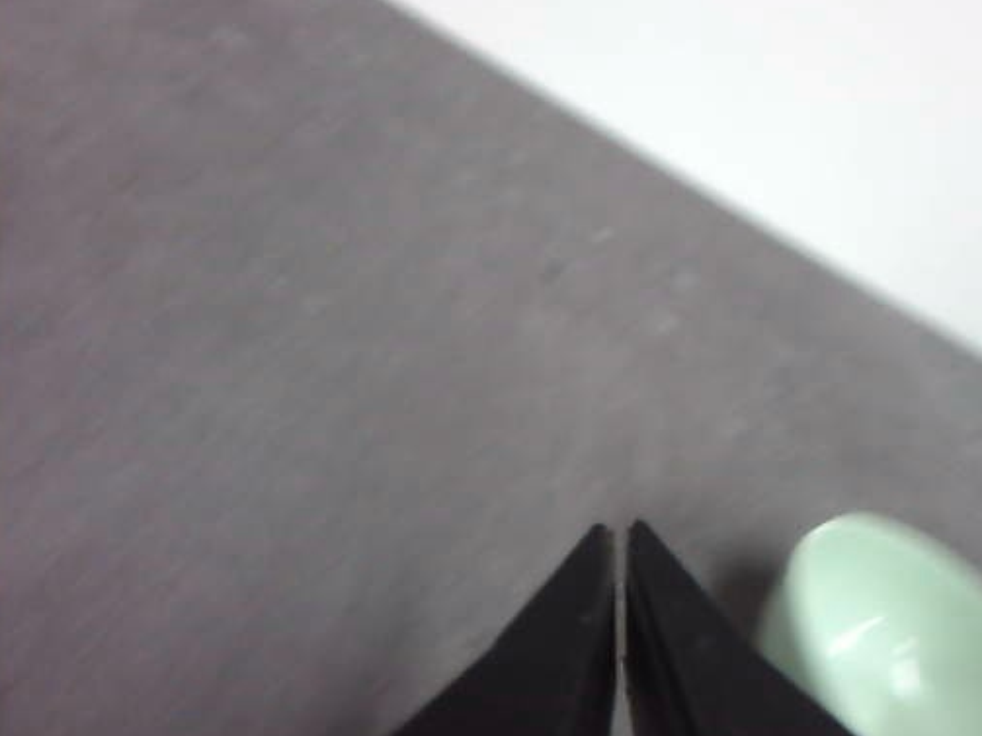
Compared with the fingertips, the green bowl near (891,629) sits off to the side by 10.7 cm to the right.
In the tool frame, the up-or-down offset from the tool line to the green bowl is 16.5 cm down.
